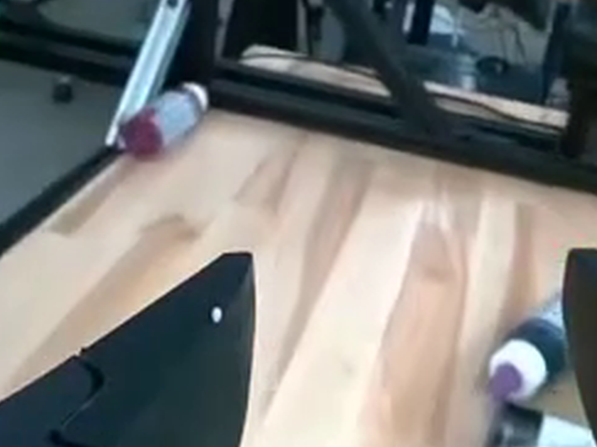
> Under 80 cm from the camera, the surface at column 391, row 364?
Yep
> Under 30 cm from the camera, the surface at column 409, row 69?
Nope
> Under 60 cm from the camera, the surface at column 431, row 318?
Yep
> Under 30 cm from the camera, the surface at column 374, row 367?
Nope
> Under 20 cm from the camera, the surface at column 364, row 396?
Nope
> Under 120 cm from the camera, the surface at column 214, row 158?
Yep
